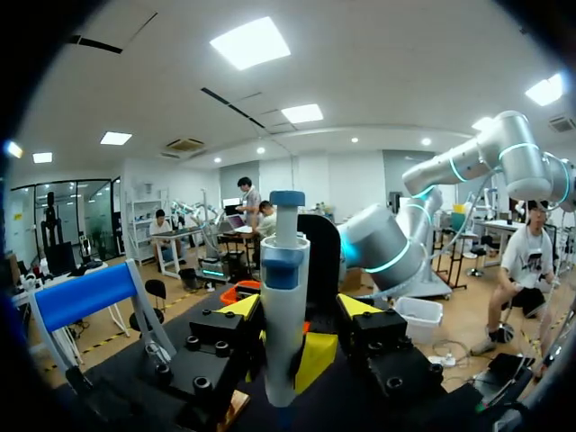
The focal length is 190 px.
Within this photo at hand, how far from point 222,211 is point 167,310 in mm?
2002

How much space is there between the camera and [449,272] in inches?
68.57

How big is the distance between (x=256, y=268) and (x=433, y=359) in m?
2.905

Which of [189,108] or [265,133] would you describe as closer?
[189,108]

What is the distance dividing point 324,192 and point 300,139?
167.1 cm

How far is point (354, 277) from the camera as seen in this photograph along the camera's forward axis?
7.280ft

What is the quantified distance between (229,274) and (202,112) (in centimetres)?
250.5

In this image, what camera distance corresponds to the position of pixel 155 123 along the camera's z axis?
7.002 feet

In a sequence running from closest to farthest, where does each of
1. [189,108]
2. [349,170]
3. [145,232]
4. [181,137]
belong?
[189,108], [181,137], [145,232], [349,170]

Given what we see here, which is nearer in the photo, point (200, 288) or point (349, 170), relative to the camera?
point (200, 288)

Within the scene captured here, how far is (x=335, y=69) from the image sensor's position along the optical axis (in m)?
1.603

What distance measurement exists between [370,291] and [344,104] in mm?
2749

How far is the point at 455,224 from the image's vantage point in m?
1.817

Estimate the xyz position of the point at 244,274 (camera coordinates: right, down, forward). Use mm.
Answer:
(-822, 784, 2843)

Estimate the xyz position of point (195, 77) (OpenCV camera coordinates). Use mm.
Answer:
(-1124, -1634, 1423)

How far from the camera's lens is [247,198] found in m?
3.009

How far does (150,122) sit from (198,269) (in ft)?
8.499

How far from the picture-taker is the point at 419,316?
1.284m

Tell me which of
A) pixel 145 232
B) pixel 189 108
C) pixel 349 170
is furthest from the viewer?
pixel 349 170

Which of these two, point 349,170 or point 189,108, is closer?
point 189,108

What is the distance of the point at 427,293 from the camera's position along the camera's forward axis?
5.430 feet

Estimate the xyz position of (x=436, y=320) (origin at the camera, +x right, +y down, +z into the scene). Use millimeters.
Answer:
(1091, 754, 1064)

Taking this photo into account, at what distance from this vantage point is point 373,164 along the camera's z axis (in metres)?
4.862
